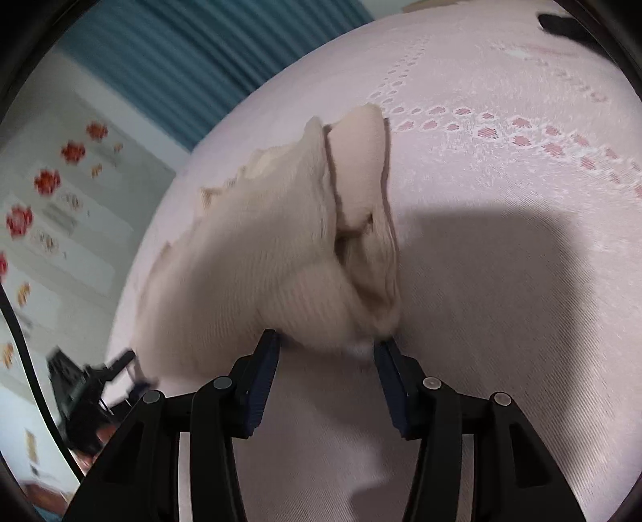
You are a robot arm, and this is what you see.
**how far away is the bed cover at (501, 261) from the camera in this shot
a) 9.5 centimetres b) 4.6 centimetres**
a)

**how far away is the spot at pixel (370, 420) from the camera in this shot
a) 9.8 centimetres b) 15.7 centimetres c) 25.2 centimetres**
a)

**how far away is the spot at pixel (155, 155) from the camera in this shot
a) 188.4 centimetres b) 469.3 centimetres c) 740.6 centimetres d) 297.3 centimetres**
a)

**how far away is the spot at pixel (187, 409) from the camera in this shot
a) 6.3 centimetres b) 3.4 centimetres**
a)

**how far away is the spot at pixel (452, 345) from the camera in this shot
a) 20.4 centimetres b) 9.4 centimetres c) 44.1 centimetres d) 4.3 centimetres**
b)

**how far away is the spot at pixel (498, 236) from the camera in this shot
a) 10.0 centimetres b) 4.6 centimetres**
a)

